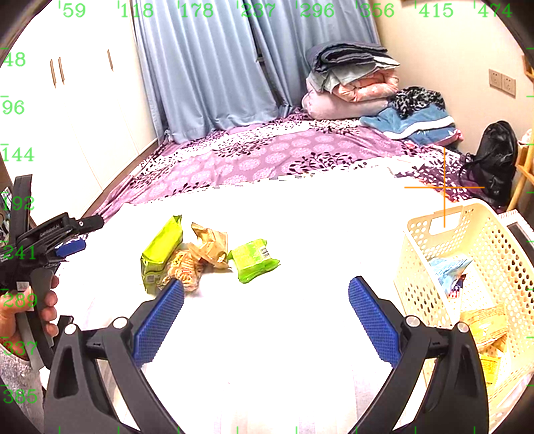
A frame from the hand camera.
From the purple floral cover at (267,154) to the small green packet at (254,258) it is seventy-one centimetres.
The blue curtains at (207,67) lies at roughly one hundred twelve centimetres from the camera.
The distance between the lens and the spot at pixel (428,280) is fifteen centimetres.
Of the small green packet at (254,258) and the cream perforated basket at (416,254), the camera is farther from the small green packet.
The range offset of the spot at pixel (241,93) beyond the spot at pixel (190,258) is ninety-three centimetres.
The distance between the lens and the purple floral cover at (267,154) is ninety-three centimetres.
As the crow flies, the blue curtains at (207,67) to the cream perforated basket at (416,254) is one hundred fifty-eight centimetres.
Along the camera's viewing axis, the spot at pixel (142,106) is one hundred fourteen centimetres out.
